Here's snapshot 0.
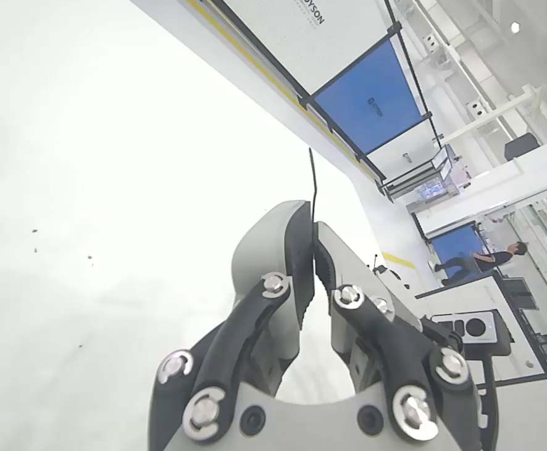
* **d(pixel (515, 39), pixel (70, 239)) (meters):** 6.50
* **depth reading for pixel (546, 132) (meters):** 3.69
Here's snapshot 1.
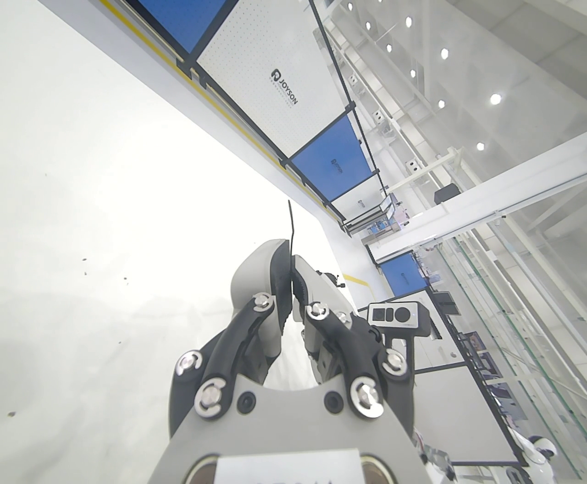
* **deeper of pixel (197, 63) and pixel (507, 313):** pixel (507, 313)
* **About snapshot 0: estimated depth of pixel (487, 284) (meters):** 0.91
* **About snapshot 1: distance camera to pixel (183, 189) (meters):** 0.27
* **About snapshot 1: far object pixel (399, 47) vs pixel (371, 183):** pixel (399, 47)
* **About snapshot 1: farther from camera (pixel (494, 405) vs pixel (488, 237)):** pixel (488, 237)
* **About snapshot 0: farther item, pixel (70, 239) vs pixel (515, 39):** pixel (515, 39)
